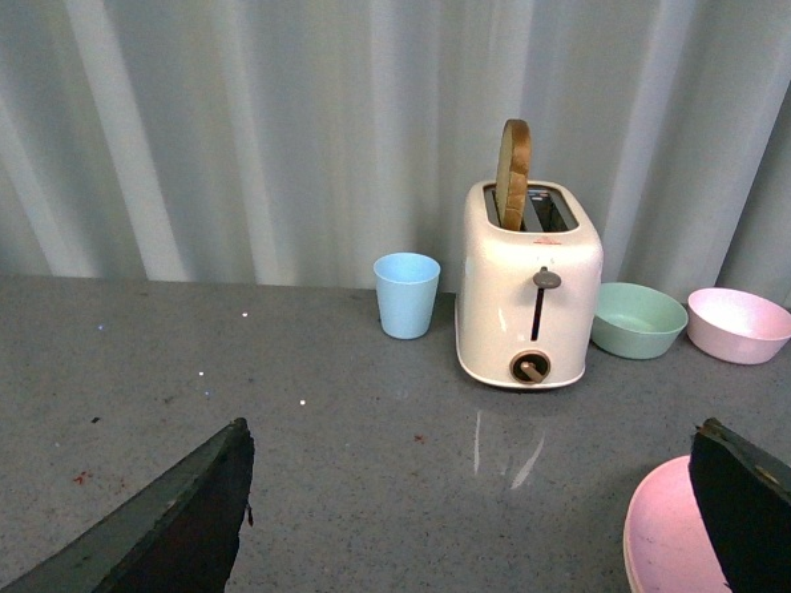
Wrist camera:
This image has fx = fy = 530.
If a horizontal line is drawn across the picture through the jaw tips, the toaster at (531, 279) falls above it.
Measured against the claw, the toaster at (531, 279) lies right.
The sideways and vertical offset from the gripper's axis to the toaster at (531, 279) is 0.09m to the right and 0.14m down.
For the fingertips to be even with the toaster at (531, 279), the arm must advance 0.36m.
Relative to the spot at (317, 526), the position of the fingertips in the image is higher.
